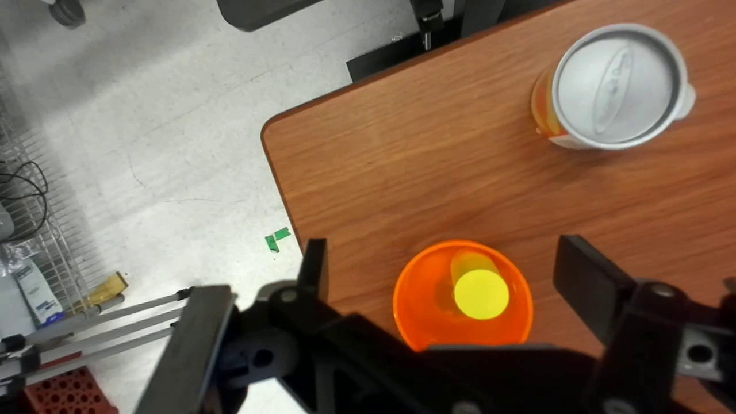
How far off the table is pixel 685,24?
It's 0 mm up.
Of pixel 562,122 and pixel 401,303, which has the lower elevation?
Pixel 401,303 is lower.
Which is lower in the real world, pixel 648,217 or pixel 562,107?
Pixel 648,217 is lower.
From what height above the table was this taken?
The camera is at 312 mm.
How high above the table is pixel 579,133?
It's 60 mm up.
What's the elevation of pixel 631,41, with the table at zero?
It's 57 mm up.
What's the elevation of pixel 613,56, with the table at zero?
Its height is 55 mm.
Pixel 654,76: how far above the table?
It's 58 mm up.
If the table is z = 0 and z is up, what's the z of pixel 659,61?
It's 59 mm up.
